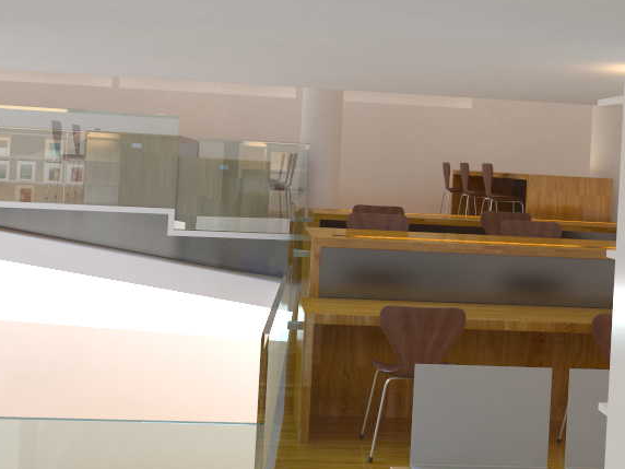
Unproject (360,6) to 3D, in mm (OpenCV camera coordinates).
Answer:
(72, -345, 1443)

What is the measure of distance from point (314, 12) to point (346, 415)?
3797 mm

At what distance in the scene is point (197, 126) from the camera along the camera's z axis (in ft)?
38.4

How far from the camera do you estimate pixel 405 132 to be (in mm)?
11878

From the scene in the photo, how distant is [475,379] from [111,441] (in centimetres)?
116

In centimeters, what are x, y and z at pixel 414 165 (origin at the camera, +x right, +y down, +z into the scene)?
(126, -85, 1192)

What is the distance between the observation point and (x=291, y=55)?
218 cm

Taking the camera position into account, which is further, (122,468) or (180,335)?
(180,335)

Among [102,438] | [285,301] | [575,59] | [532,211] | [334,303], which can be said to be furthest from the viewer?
[532,211]

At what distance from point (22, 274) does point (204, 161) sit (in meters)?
4.72

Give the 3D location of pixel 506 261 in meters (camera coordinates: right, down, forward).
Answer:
(1.03, 0.14, 5.14)

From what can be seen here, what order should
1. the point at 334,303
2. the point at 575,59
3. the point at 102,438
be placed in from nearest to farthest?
the point at 575,59 → the point at 102,438 → the point at 334,303

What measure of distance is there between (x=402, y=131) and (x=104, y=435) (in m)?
9.21

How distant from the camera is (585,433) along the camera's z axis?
3.23m

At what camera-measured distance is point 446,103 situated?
12099 millimetres

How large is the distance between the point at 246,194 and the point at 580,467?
17.1 feet

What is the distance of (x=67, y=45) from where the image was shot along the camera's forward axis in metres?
2.25

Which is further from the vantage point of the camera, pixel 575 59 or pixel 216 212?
pixel 216 212

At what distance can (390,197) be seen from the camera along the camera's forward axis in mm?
11929

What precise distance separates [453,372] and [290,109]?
8.83 metres

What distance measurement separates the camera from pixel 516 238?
569 centimetres

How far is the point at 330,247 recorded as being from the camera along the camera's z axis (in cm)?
508
